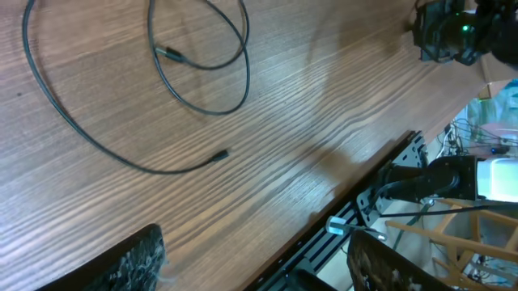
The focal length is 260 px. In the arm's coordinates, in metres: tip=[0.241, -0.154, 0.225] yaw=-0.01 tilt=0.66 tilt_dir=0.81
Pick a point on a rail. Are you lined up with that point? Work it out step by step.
Rail: pixel (321, 247)
Where the gripper would land if lowered straight down: (160, 175)
Error right in the image ≈ 0.242 m
Error up in the image ≈ -0.125 m
Image right, in the arm's axes = (cos(yaw), sin(yaw)) = (cos(-0.01), sin(-0.01)) = (1.000, -0.010)
Image up, in the arm's axes = (-sin(yaw), cos(yaw)) = (0.010, 1.000)
Move = error right × image right + error up × image up = 0.242 × (1.000, -0.010) + (-0.125) × (0.010, 1.000) = (0.241, -0.127) m
New position = tip + move = (0.241, -0.154) + (0.241, -0.127) = (0.482, -0.281) m
Length of the move = √(0.241² + (-0.127)²) = 0.272 m
Lined up (within 0.02 m)? 0.272 ≥ 0.02, so no
